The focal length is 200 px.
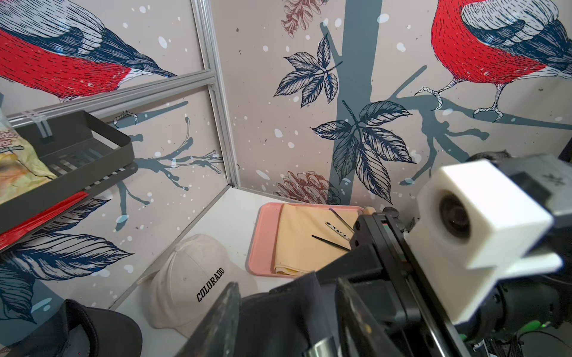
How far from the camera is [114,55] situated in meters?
0.44

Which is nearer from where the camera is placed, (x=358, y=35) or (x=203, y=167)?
(x=358, y=35)

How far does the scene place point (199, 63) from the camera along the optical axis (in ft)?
2.16

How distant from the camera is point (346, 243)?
0.61 metres

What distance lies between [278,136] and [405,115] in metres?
0.40

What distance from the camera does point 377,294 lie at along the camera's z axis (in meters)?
0.12

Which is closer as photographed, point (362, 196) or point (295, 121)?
point (295, 121)

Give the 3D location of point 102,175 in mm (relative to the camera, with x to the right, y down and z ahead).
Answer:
(-287, 1, 315)

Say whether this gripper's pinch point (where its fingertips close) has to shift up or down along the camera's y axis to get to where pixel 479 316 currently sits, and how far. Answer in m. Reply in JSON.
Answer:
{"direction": "down", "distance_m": 0.036}

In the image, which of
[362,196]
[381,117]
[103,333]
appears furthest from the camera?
[362,196]

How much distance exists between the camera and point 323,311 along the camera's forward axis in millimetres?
119

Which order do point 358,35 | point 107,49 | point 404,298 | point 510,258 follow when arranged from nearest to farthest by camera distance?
point 510,258, point 404,298, point 107,49, point 358,35

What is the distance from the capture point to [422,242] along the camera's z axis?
0.430 feet

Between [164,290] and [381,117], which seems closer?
[164,290]

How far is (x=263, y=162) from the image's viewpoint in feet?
2.69

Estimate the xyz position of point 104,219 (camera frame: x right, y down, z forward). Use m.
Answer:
(-0.441, 0.103, 0.490)

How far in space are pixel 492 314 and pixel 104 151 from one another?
0.55 meters

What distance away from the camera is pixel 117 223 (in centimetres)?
51.9

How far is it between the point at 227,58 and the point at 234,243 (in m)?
0.56

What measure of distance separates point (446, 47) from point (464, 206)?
565 millimetres

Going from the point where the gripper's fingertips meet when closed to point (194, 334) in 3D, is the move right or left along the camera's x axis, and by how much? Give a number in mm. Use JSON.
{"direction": "left", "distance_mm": 29}

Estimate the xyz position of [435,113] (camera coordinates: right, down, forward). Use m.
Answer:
(0.399, -0.151, 0.532)

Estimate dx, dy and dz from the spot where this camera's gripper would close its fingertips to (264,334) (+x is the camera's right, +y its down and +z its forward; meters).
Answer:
(-0.012, 0.035, 0.019)

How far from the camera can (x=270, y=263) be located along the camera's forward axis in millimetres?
569

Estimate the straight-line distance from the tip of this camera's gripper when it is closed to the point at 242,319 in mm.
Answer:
45

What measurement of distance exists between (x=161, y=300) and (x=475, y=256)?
0.56 meters

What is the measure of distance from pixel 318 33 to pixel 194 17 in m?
0.38
